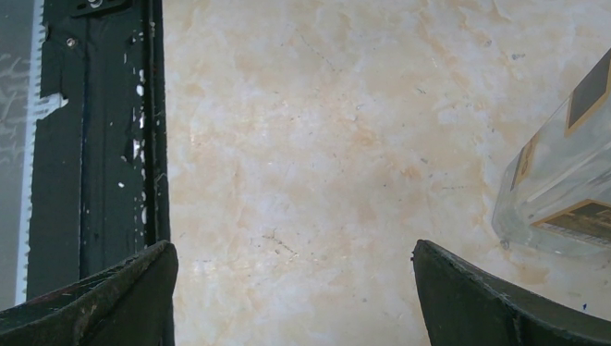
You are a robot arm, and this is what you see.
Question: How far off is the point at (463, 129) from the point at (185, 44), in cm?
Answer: ~27 cm

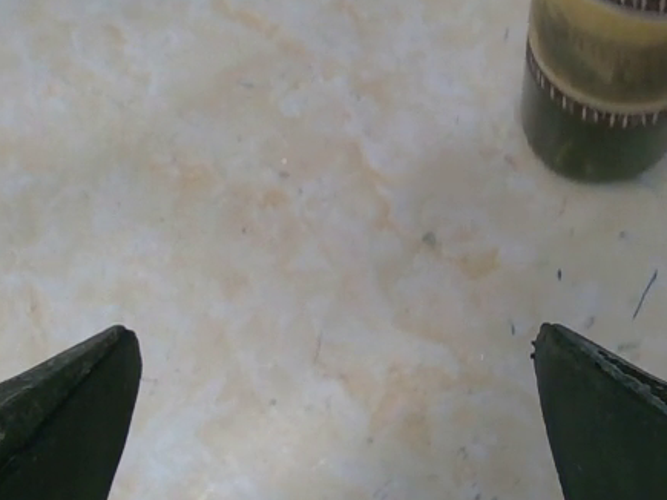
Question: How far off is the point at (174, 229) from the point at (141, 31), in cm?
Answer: ~13 cm

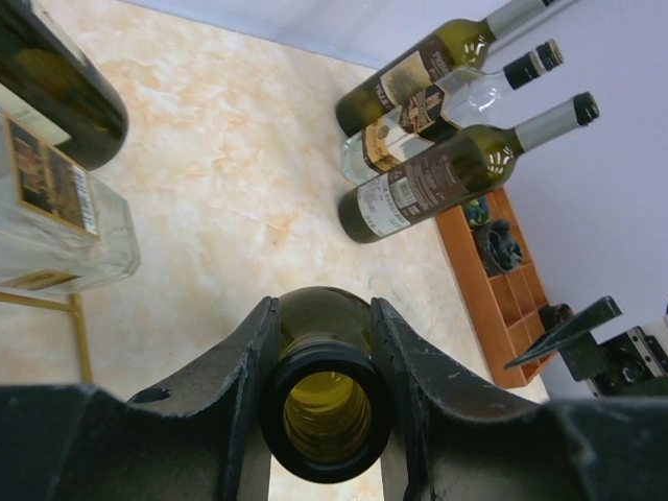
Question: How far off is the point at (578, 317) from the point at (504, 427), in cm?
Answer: ~47 cm

